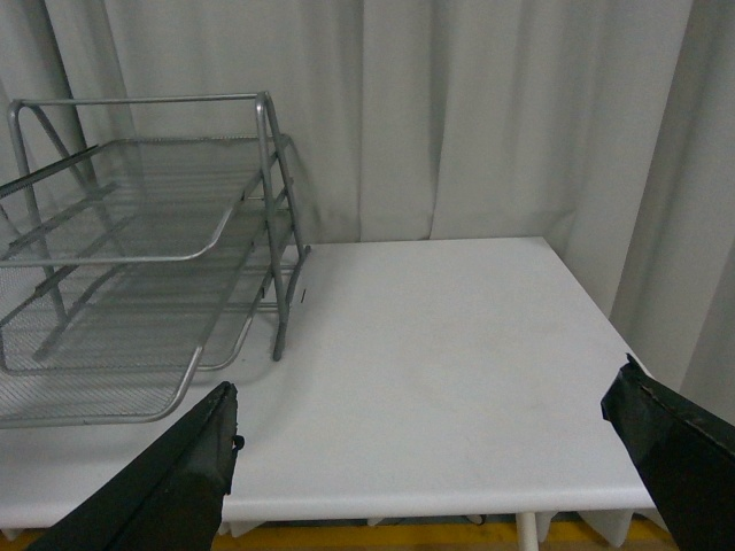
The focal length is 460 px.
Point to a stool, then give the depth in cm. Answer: No stool in this image
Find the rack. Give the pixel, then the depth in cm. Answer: (x=126, y=229), 50.9 cm
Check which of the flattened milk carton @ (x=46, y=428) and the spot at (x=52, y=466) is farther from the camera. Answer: Not in view
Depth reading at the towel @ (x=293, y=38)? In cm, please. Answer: Not in the image
